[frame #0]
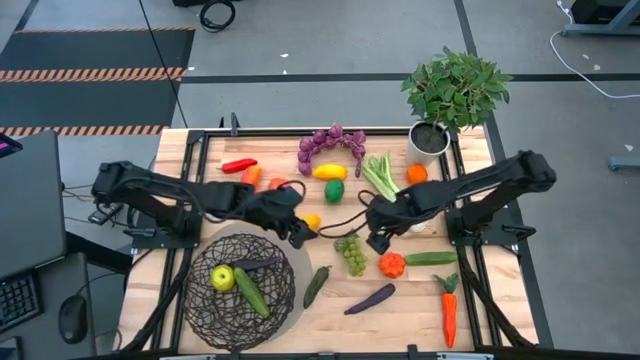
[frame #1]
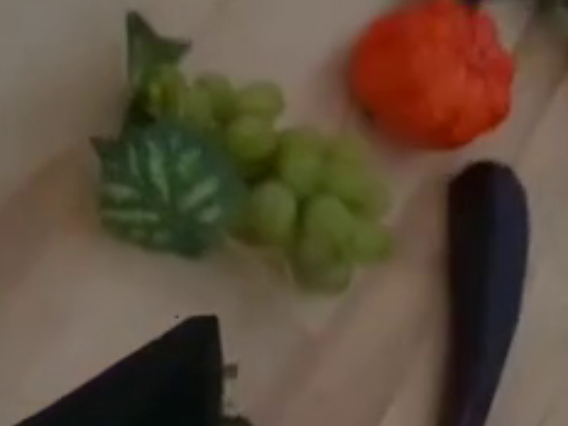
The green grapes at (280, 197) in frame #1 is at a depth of 11.7in.
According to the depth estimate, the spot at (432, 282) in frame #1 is 15.9in from the camera.
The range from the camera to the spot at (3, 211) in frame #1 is 11.5in.
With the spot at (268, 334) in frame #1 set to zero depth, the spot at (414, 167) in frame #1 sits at 2.7in.
